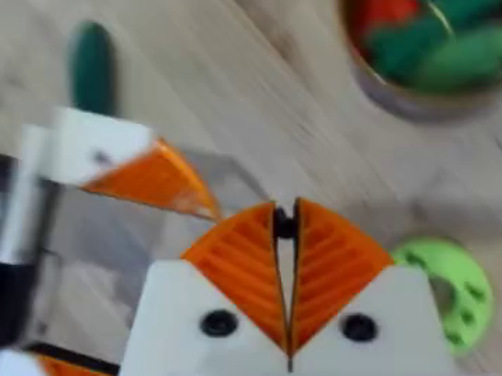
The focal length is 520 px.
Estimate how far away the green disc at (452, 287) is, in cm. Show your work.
True span ≈ 8.8 cm
Opposite edges: (421, 238), (483, 336)
Apparent span = √((483 - 421)² + (336 - 238)²) = 116 px
Depth = focal length × true span / apparent span = 520 × 8.8 / 116 = 39.4 cm
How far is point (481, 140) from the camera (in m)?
0.421
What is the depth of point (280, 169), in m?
0.440
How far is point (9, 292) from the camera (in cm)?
27.4
